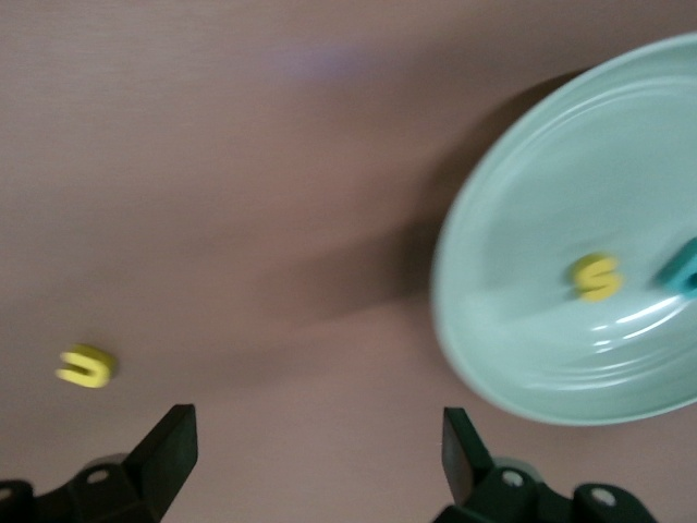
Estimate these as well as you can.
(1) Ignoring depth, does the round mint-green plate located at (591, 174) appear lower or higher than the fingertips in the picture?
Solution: Higher
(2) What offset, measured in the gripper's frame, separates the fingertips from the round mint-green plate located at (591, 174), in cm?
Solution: Right 12.3 centimetres, up 9.7 centimetres and forward 4.1 centimetres
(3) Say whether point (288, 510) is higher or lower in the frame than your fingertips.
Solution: Lower
